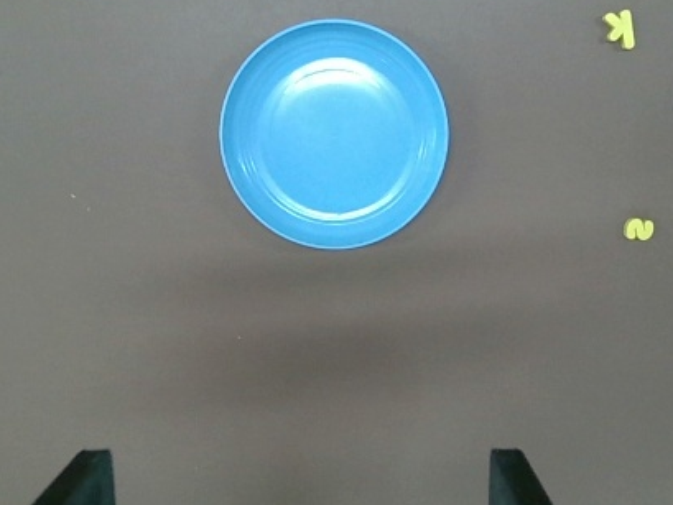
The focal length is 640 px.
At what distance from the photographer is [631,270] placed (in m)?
0.59

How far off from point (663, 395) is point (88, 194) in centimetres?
58.3

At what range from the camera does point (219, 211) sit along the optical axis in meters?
0.59

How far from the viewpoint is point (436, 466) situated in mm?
642

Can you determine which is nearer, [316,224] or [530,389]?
[316,224]

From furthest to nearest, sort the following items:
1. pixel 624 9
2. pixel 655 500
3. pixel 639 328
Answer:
pixel 655 500 → pixel 639 328 → pixel 624 9

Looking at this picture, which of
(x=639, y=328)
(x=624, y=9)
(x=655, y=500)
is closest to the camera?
(x=624, y=9)

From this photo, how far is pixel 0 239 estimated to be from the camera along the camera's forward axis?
0.59 m

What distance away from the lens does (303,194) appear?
57.4cm

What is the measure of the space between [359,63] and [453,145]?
0.366 feet

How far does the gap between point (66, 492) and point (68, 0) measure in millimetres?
524

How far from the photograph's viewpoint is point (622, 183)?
0.58 meters

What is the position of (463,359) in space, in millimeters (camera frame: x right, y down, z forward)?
(122, 102, 617)

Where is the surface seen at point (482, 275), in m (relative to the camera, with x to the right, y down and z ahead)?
(0.137, 0.021, 0.597)

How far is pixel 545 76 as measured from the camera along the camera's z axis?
0.56 meters

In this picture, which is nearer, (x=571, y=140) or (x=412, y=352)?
(x=571, y=140)

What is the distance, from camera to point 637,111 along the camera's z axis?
56.2 centimetres

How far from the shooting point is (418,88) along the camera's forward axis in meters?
0.54

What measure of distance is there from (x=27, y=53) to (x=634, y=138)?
548 mm

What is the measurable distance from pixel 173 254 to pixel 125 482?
243mm

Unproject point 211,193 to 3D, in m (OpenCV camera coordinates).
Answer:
(-0.114, -0.054, 0.582)

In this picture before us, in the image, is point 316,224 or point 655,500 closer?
point 316,224

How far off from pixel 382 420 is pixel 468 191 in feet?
0.78
